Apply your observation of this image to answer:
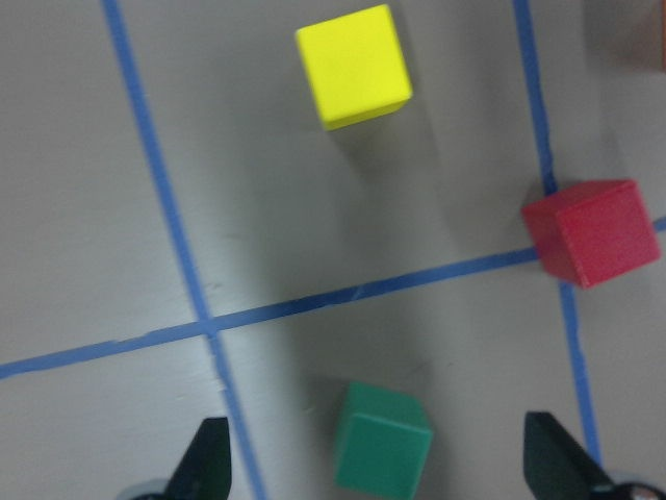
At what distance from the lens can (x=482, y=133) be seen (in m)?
0.305

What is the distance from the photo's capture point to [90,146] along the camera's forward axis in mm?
302

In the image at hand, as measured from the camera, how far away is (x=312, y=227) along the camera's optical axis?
313 mm

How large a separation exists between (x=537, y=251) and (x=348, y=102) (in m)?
0.161

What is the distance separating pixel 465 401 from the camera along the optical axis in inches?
13.14

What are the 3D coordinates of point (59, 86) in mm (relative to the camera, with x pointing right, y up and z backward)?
(-170, 102, -296)

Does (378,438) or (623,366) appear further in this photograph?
(623,366)

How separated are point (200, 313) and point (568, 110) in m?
0.270

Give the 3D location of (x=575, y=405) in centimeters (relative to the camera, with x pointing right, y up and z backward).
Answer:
(16.7, -10.7, -33.6)

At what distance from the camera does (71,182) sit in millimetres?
306

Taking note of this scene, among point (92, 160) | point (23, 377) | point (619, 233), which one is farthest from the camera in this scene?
point (23, 377)

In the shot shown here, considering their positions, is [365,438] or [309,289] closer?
[365,438]

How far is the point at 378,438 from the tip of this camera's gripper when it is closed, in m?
0.132

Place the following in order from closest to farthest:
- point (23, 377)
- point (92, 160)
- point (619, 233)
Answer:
point (619, 233)
point (92, 160)
point (23, 377)

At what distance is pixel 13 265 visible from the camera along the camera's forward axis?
31.3 centimetres

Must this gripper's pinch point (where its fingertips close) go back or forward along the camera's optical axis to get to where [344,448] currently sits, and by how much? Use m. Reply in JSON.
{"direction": "forward", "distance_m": 0.123}

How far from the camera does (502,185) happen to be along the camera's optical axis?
1.021 feet

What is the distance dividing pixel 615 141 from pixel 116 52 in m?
0.317

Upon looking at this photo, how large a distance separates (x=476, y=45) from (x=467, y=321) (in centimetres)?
17.6

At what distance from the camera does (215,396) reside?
1.083 feet

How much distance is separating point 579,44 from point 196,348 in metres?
0.312

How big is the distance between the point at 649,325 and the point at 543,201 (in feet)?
0.393

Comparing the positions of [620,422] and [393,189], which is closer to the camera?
[393,189]

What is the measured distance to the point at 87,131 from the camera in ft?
0.987

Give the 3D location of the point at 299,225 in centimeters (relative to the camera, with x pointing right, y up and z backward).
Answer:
(-2.4, 1.7, -31.2)

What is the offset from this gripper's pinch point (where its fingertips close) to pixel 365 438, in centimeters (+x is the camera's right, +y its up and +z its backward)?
(0.5, -5.1, -12.1)

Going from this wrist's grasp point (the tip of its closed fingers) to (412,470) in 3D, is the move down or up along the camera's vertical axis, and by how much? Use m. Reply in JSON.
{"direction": "down", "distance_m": 0.071}
